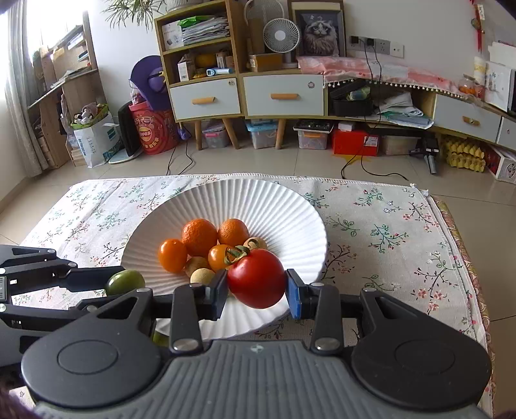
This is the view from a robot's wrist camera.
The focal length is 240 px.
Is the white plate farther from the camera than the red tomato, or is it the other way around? the white plate
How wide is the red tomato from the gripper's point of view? 3.2 cm
